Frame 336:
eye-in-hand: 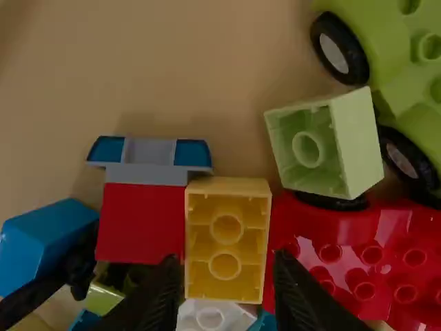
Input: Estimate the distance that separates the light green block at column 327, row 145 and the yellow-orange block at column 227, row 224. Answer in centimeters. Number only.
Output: 5
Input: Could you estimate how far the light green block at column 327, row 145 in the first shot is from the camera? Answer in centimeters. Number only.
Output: 9
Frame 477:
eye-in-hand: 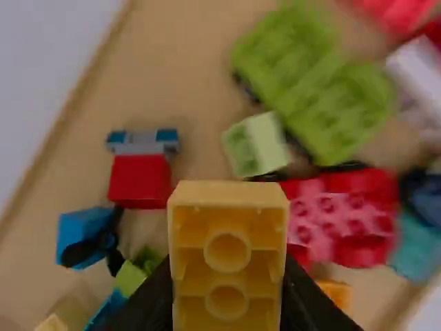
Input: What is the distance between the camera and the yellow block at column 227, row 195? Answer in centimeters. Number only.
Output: 8
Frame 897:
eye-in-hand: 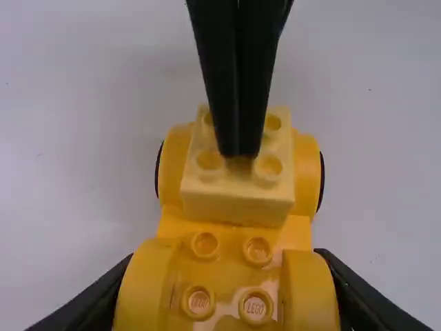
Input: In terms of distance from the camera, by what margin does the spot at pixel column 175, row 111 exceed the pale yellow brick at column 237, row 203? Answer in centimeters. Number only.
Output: 7
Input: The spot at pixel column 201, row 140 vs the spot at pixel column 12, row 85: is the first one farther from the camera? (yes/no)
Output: No
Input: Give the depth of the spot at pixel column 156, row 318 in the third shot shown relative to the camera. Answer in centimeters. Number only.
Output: 6
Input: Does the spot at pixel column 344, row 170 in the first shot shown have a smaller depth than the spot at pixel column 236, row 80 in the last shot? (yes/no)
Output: No
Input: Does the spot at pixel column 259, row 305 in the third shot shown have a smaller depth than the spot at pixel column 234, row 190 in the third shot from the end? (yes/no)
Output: Yes
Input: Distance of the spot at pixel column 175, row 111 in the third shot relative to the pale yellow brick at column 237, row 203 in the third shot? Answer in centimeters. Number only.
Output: 9
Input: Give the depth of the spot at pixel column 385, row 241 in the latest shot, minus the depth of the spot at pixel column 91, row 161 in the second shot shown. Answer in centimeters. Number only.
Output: -8
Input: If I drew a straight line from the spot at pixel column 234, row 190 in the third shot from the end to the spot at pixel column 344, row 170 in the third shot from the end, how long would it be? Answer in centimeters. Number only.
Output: 4
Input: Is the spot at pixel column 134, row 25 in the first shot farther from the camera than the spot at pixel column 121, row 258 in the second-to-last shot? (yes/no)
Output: No
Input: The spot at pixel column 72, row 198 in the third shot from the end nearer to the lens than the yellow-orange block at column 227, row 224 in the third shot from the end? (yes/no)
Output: No
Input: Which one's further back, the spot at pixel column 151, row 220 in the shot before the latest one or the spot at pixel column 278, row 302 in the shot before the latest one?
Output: spot at pixel column 151, row 220 in the shot before the latest one
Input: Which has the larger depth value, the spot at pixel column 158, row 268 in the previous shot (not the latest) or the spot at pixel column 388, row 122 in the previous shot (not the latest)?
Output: spot at pixel column 388, row 122 in the previous shot (not the latest)
